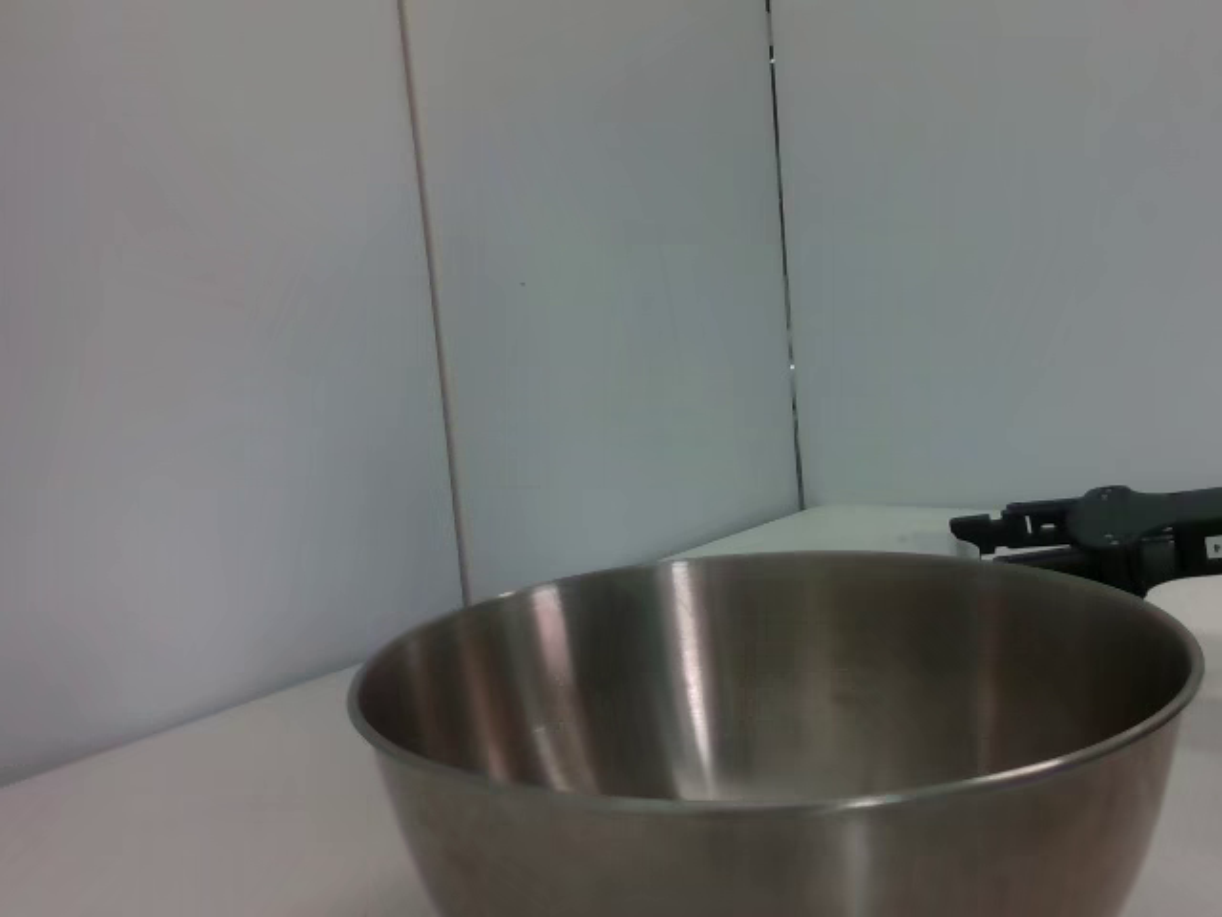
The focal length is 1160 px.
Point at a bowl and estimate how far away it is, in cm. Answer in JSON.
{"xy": [781, 747], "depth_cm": 41.0}
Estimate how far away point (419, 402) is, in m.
0.680
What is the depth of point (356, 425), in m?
0.649
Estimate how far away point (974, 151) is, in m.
0.846
